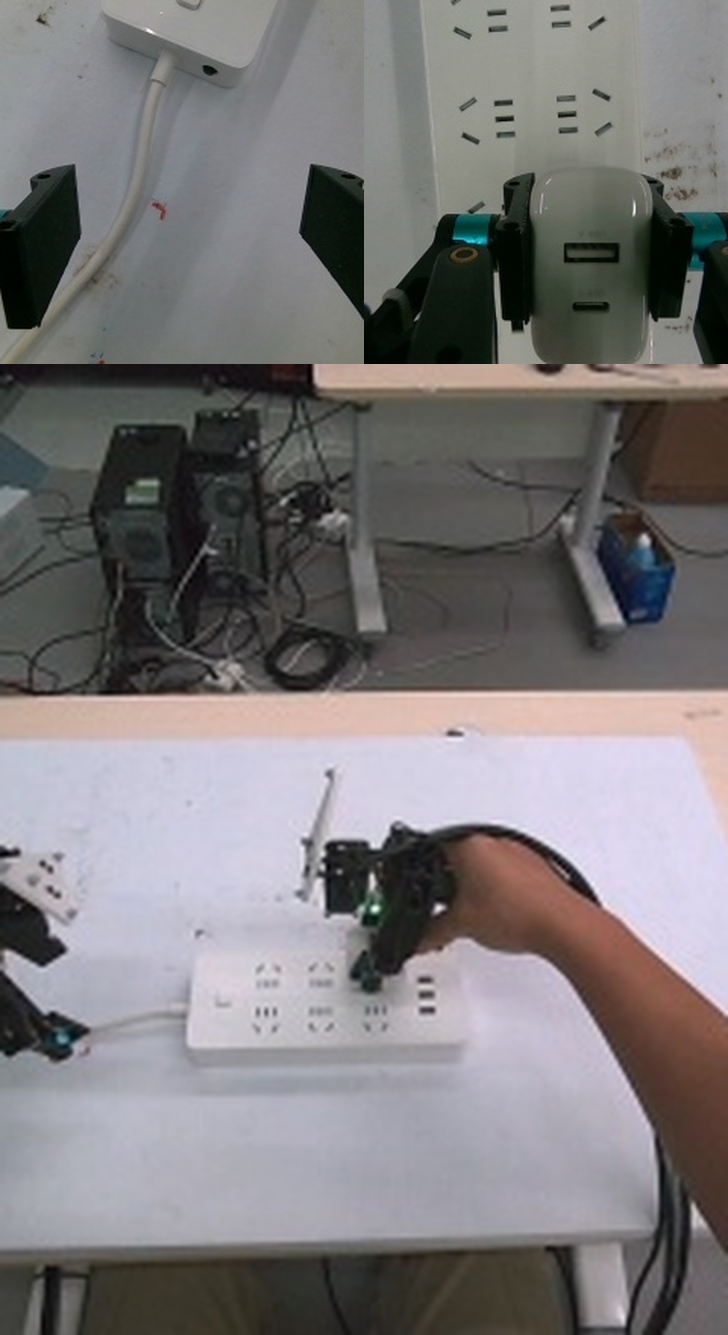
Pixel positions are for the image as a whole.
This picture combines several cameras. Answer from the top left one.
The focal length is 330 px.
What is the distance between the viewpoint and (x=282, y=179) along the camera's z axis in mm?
200

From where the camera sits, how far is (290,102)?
0.665 feet

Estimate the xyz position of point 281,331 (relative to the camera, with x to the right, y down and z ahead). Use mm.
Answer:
(58, 87, 195)

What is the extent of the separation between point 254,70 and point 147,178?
92mm

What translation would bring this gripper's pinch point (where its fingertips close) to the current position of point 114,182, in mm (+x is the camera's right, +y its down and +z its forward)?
(-43, -7, 79)

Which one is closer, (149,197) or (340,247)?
(340,247)

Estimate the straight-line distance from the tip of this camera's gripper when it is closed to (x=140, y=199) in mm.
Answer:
80

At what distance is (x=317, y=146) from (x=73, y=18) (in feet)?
0.55

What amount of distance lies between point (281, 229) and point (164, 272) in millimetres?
73

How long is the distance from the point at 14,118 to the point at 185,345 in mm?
168

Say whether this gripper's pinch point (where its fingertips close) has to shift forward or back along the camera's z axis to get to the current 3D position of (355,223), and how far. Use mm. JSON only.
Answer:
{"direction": "back", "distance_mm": 27}

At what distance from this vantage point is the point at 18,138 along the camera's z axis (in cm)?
19.1

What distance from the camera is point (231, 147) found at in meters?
0.20

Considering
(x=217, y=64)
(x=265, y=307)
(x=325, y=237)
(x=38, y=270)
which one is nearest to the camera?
(x=38, y=270)

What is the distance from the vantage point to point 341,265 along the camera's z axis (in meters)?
0.09

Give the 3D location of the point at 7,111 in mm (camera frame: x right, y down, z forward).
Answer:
(-106, -42, 191)

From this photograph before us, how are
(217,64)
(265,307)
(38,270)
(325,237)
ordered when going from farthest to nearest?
(265,307)
(217,64)
(325,237)
(38,270)

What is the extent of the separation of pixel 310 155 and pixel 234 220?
60mm

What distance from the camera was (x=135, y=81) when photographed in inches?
7.76

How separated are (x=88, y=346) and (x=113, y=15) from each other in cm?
18.4

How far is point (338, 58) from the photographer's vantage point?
0.677ft

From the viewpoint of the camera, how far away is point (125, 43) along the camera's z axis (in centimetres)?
19.1

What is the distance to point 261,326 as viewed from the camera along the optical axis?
0.19 metres

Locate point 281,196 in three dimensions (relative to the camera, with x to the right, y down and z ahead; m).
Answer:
(0.059, 0.009, 0.199)

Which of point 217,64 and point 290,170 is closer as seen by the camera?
point 217,64

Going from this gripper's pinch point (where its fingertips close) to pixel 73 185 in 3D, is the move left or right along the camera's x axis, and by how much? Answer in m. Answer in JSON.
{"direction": "left", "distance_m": 0.041}

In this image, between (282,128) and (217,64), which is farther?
(282,128)
